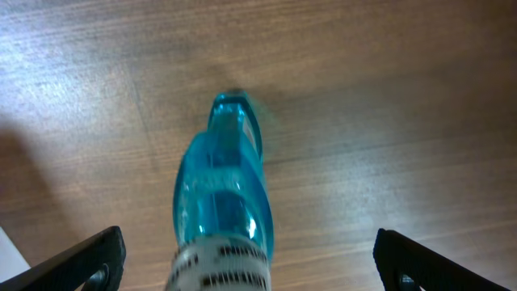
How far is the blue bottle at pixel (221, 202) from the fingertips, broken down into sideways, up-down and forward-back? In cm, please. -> In the tool frame, the blue bottle at pixel (221, 202) is offset from the fingertips by 1.1 cm to the left, 1.8 cm up and 0.1 cm back.
